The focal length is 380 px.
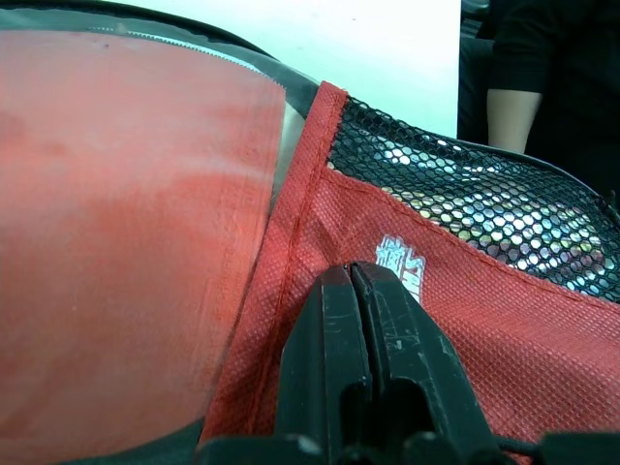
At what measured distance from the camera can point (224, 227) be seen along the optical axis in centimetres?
10.2

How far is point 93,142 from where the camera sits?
0.344 ft

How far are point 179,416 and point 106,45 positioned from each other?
131 millimetres

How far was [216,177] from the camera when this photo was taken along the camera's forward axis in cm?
10.9

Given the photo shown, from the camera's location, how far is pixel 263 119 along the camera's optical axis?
13.3cm

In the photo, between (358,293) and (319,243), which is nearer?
(358,293)

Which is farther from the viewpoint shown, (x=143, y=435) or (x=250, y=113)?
(x=250, y=113)

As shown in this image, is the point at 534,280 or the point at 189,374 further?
the point at 534,280

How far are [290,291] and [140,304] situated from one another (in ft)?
0.112

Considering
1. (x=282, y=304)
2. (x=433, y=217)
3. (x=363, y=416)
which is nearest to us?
(x=363, y=416)

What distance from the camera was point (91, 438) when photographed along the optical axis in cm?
7.2

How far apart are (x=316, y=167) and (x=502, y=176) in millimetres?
75

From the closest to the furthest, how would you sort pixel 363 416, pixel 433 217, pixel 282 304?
pixel 363 416, pixel 282 304, pixel 433 217

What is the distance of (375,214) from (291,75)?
7.2 centimetres

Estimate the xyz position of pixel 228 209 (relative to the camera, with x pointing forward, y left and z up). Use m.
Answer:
(0.105, 0.022, 0.007)

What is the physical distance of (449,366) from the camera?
0.203 ft

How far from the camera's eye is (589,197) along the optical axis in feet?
0.482

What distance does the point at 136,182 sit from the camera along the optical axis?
0.099m

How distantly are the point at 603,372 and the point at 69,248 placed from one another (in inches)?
5.42

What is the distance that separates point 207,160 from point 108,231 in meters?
0.035

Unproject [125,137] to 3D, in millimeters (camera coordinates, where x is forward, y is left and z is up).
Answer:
(108, 53, 28)

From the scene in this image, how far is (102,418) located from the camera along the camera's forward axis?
73mm

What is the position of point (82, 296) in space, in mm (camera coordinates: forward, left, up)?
(82, 49, -14)
